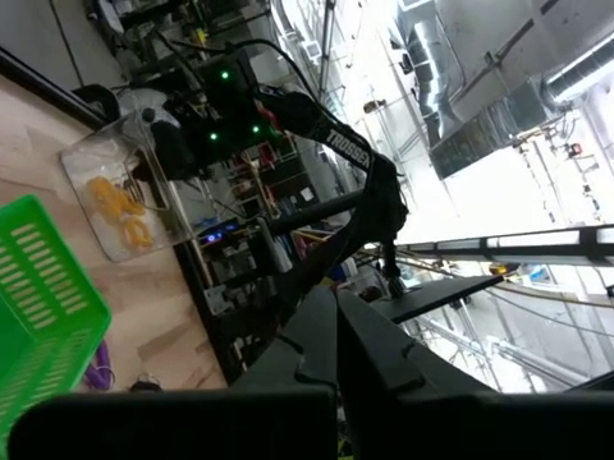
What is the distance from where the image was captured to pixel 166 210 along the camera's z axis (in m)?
0.577

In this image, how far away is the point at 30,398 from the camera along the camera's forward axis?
250 mm

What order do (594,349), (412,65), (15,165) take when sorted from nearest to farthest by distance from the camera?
(15,165) < (594,349) < (412,65)

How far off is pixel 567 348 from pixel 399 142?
7.893 ft

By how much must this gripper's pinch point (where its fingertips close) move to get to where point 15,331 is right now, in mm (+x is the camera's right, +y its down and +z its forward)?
(-232, 58, 201)

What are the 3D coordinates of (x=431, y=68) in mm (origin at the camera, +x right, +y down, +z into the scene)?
(1085, -1410, 3627)

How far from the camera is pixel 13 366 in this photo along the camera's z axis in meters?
0.292

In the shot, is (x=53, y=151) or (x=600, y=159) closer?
(x=53, y=151)

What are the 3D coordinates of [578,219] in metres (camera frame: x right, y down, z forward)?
(1.843, -0.074, 2.819)

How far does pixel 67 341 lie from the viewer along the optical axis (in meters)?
0.310

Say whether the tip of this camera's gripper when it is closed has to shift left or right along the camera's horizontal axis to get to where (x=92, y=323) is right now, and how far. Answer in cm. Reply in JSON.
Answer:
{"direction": "left", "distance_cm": 18.2}

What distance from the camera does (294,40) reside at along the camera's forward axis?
4295mm

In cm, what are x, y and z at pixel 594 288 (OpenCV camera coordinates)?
(210.4, 42.7, 303.9)

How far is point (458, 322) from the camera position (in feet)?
13.981

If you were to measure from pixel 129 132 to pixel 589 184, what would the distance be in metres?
2.967

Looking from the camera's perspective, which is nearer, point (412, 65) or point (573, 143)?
point (573, 143)

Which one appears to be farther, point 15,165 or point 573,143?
point 573,143

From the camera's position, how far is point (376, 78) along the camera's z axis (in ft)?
14.020

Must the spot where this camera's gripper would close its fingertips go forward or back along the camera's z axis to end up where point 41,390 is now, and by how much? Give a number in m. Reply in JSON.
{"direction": "forward", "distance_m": 0.145}

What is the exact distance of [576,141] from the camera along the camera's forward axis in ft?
8.834

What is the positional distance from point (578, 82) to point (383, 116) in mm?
2307

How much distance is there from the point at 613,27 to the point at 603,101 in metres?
0.456

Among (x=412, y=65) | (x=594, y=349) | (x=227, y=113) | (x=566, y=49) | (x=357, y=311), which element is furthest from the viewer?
(x=412, y=65)

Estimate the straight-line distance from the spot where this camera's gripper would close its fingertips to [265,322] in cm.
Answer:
77.5

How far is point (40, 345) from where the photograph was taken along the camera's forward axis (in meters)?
0.313

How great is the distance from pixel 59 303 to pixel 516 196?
3465 millimetres

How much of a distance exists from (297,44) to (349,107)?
850 millimetres
